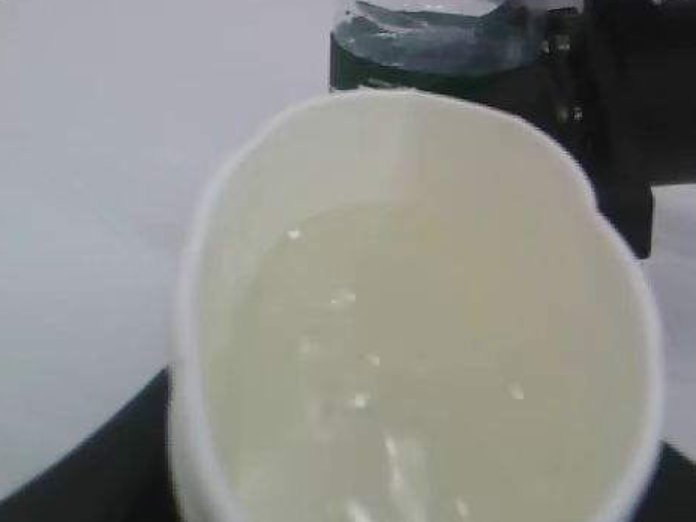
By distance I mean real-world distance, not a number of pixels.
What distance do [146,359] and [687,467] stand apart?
0.582 ft

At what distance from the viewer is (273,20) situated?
1.482ft

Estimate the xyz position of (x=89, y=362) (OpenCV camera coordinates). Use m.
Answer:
(-0.078, 0.030, 0.227)

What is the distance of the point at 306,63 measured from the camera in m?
0.409

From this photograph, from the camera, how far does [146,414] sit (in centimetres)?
9.7

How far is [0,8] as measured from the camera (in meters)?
0.418

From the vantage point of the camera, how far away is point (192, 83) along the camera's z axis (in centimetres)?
37.4

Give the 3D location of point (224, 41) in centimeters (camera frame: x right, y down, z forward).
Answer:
(-7.2, -12.7, 41.9)

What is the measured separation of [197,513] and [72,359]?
13.6cm

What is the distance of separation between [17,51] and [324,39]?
170 millimetres

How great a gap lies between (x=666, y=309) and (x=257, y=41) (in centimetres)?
26.9

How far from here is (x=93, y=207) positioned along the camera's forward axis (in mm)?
286

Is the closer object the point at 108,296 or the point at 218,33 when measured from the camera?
the point at 108,296

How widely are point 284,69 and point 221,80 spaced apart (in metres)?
0.037

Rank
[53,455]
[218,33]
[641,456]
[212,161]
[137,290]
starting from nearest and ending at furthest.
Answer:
[641,456], [53,455], [137,290], [212,161], [218,33]

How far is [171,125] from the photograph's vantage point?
33.9 centimetres

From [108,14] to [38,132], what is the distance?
0.140 metres

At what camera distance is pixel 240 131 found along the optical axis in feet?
1.126

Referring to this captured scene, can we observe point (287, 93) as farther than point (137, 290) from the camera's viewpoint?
Yes

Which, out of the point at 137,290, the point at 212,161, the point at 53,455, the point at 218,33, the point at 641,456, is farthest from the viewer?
the point at 218,33

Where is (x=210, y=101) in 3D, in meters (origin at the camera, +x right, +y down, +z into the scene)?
(-0.068, -0.079, 0.362)

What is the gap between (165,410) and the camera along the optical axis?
98mm

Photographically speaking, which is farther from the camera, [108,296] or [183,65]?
[183,65]
